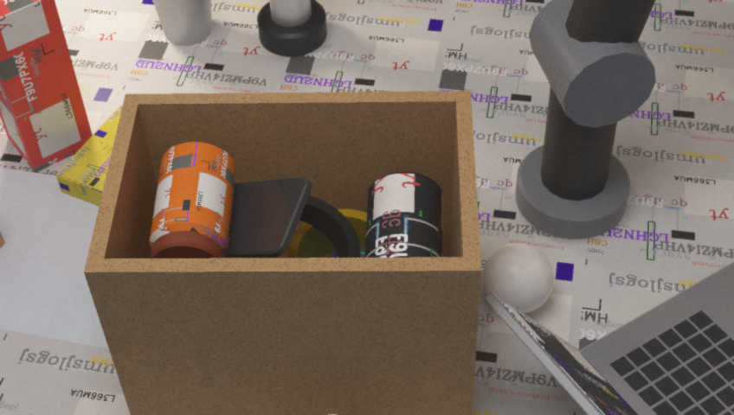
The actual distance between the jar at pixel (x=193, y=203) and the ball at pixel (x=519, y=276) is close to 31.5 centimetres.
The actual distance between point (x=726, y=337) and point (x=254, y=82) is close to 59.9 centimetres.
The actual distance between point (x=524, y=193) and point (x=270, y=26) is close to 38.4 centimetres.
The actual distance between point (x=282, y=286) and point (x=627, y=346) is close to 36.2 centimetres.
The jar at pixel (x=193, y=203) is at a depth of 95.6 centimetres.
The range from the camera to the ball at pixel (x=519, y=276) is 108.3 centimetres.
